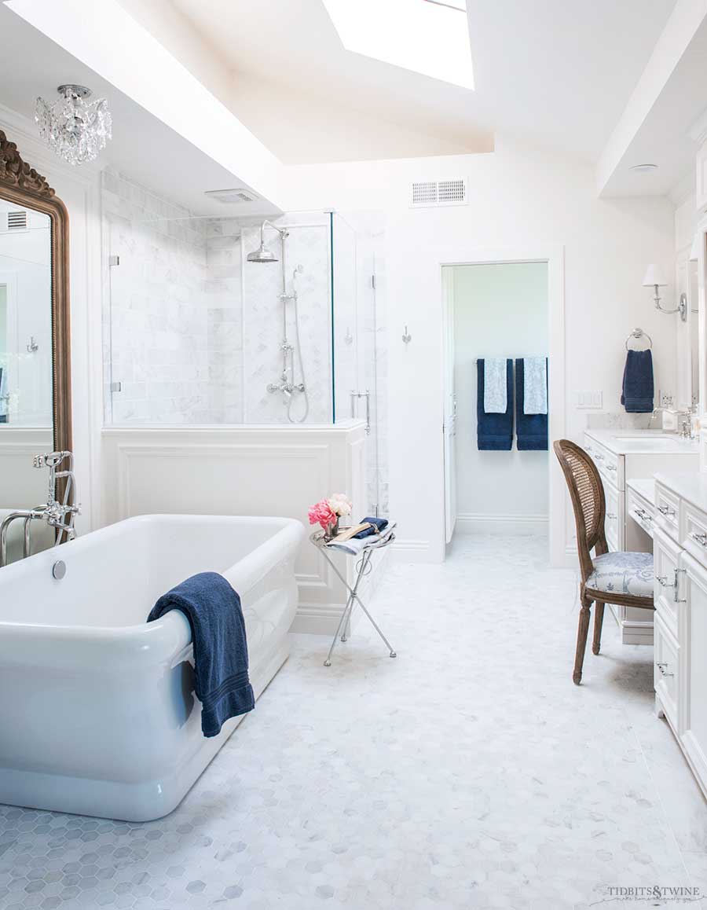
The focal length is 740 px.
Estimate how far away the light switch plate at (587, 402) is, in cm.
459.8
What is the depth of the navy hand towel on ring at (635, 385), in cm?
439.1
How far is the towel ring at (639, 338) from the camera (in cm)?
448.4
